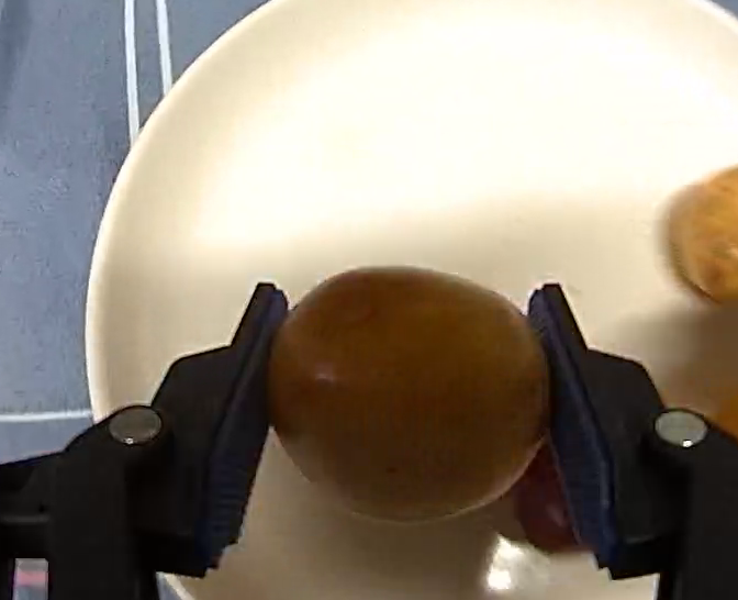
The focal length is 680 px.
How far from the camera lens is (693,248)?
18.9cm

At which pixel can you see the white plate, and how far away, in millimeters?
(459, 44), 217 millimeters

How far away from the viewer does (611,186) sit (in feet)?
0.702

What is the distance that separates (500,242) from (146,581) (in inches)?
6.49

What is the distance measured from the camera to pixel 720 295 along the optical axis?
0.190 metres

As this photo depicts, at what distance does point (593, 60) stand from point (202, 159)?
5.46 inches

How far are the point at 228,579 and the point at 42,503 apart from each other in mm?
97

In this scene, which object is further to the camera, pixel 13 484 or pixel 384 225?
pixel 384 225

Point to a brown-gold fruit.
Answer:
(405,391)

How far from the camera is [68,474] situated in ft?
0.244

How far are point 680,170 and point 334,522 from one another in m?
0.161

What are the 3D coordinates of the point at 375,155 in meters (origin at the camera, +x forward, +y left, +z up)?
(0.213, -0.002, 0.046)

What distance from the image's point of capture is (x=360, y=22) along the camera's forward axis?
0.209 metres

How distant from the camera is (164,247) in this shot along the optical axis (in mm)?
187

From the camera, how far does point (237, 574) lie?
0.166 m

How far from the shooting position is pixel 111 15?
0.235 metres

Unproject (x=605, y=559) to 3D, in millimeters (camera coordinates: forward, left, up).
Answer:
(74, -27, -33)

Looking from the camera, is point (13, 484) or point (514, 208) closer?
point (13, 484)

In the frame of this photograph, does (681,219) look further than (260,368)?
Yes
